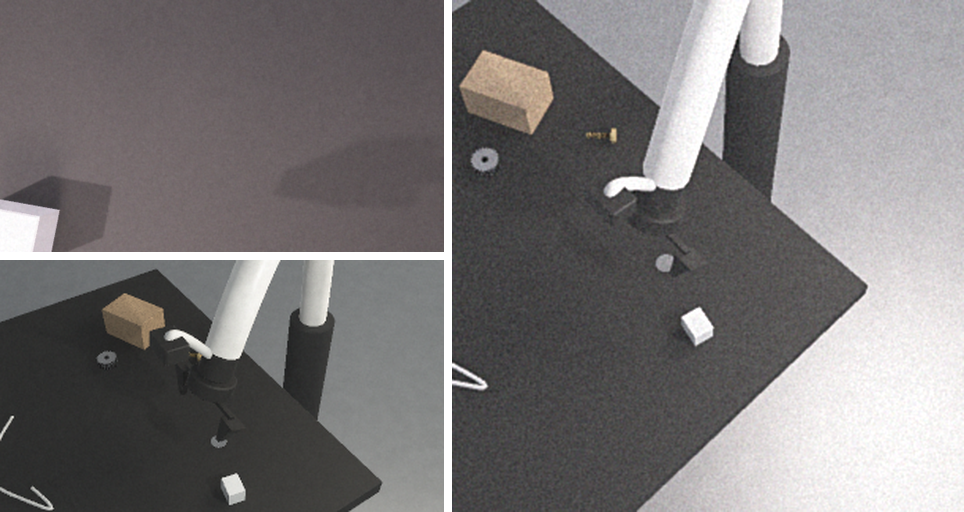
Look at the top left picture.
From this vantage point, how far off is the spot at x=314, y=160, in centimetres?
21.3 centimetres

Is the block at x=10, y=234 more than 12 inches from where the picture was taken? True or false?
false

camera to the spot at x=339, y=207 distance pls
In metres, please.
0.211 metres

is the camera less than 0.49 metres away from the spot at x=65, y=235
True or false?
true

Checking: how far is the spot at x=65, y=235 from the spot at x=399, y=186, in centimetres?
17.5 centimetres

